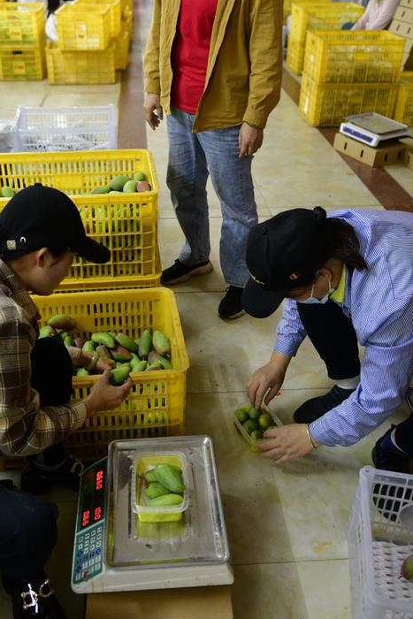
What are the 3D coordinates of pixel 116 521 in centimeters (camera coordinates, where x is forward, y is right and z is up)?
(176, -26, -60)

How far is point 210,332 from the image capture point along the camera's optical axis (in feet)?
9.67

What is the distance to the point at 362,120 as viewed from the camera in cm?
496

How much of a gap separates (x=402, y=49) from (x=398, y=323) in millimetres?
4260

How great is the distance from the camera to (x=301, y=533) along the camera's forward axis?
6.77 feet

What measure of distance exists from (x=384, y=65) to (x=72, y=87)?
3.41 metres

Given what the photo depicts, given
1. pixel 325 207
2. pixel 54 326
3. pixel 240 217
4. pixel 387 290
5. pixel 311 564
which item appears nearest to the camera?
pixel 387 290

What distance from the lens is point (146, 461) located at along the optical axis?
6.34ft

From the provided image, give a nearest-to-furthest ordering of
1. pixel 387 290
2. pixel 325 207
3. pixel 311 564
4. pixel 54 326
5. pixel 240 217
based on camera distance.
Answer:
pixel 387 290
pixel 311 564
pixel 54 326
pixel 240 217
pixel 325 207

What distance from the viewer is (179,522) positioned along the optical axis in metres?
1.77

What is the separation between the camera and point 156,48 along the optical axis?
2.82 m

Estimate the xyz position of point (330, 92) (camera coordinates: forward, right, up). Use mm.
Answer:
(5387, 1101, 1937)

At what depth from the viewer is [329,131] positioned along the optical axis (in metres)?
5.49

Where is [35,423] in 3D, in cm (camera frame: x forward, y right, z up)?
(161, -45, -30)

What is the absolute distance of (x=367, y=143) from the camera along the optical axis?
15.6 ft

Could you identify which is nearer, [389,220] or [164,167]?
[389,220]

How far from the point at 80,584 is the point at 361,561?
2.54 feet

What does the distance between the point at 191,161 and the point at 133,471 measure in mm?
1565

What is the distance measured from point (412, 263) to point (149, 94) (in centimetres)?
170

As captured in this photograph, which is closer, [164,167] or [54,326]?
[54,326]

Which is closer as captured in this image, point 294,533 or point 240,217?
point 294,533

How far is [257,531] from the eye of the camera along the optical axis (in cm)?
206

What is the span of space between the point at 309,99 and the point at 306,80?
8.2 inches
